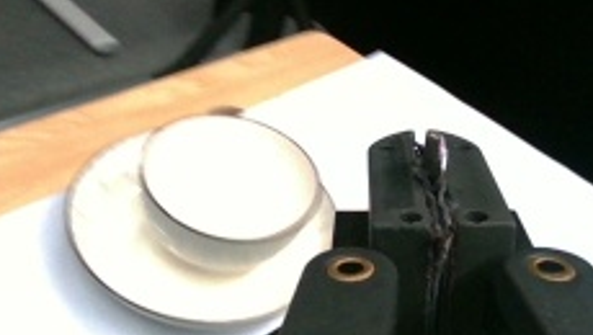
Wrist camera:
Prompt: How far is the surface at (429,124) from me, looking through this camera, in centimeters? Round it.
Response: 61 centimeters

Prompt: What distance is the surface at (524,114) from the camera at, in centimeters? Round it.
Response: 130 centimeters

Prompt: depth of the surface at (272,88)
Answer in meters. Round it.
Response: 0.62 meters

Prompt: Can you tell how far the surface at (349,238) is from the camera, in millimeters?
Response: 94 millimeters

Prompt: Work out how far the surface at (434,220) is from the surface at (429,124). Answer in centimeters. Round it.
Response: 55 centimeters

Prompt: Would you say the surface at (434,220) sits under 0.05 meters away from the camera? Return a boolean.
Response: false

